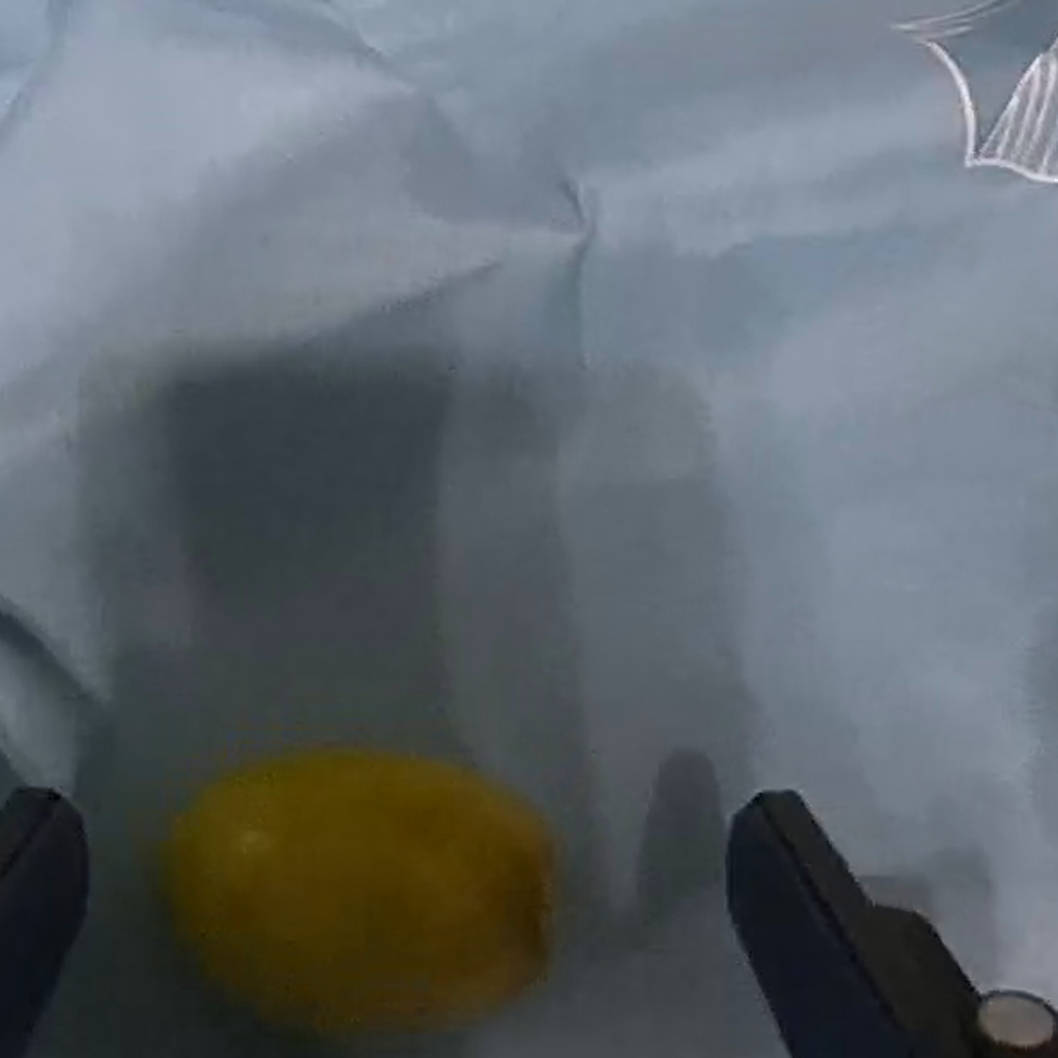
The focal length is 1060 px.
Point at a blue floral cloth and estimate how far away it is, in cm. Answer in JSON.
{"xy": [214, 157], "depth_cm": 15.9}
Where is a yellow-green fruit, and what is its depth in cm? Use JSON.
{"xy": [338, 888], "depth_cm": 10.2}
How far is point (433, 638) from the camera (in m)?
0.15
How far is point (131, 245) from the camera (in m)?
0.15
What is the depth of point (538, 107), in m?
0.17
